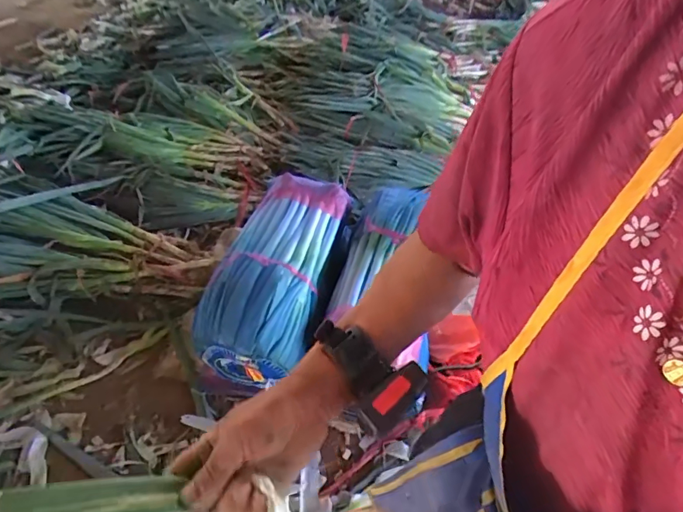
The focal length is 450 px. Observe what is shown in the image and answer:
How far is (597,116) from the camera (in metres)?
0.194

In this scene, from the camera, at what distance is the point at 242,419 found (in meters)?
0.350

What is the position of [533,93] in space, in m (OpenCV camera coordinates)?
(0.092, -0.078, 0.217)

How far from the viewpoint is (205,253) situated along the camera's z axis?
160.7 centimetres

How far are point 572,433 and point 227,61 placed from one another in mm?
2708

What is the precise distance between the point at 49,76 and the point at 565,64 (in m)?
2.856

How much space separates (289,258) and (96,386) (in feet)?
2.334

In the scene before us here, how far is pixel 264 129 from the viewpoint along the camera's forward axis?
2.118 metres

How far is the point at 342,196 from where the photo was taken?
1416mm

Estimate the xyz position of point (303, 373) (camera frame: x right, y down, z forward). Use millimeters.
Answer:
(-32, 99, 381)

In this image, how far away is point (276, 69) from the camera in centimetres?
268.9

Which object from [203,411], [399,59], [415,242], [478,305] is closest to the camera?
[478,305]

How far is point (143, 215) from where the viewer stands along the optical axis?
5.781 feet

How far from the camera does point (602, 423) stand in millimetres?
216

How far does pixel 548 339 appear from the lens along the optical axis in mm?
237

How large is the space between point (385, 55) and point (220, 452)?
2333 mm

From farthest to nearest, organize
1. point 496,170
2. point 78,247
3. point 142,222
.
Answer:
point 142,222 > point 78,247 > point 496,170

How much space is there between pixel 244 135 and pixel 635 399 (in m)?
2.005

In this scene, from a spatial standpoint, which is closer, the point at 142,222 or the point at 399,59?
the point at 142,222

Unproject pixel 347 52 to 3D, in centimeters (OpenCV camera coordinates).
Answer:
(3.2, -106.7, 235.6)

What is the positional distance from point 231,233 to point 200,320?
0.719 meters

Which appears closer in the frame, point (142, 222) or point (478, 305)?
point (478, 305)

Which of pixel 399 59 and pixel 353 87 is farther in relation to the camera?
pixel 399 59
